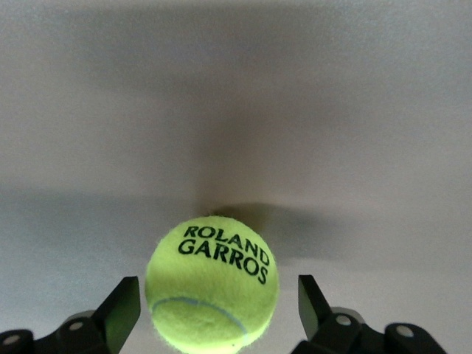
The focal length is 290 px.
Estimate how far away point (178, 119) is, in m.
0.139
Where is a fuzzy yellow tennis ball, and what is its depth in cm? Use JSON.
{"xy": [212, 276], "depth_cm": 11.7}
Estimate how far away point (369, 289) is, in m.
0.180
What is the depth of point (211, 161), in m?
0.148
